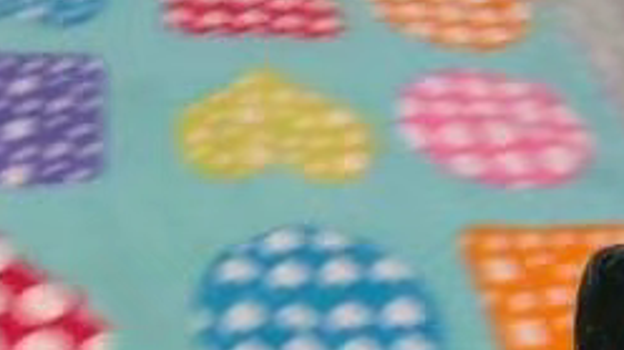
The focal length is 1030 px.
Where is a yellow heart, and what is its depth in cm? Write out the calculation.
Position in the image: (265, 122)
Opposite edges: (180, 121), (366, 130)
Apparent span = sqrt((366 - 180)^2 + (130 - 121)^2) = 186 px
Physical span: about 12.0 cm
Distance from the camera = focal length * physical span / apparent span = 1030 * 12.0 / 186 = 66.5 cm
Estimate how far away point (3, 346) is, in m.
0.499
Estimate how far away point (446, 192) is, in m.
0.623
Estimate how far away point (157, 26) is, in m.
0.742
